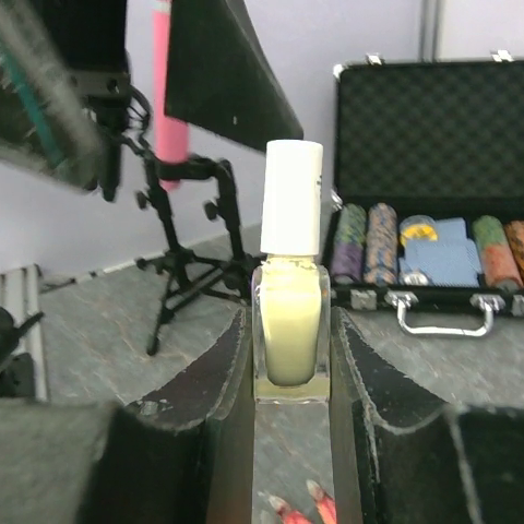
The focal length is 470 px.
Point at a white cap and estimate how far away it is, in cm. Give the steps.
Pixel: (290, 218)
Edges: (289, 254), (295, 139)
Apparent span = √((295 - 289)² + (254 - 139)²) = 115 px
True span ≈ 3.0 cm
Depth = focal length · true span / apparent span = 470 · 3.0 / 115 = 12.3 cm
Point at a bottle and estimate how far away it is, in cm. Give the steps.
Pixel: (290, 283)
Edges: (290, 140), (290, 401)
Apparent span = 401 - 140 = 261 px
True span ≈ 6.8 cm
Depth = focal length · true span / apparent span = 470 · 6.8 / 261 = 12.2 cm
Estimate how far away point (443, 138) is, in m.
0.698
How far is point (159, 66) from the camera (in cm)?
42.4
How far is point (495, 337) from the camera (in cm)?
52.3
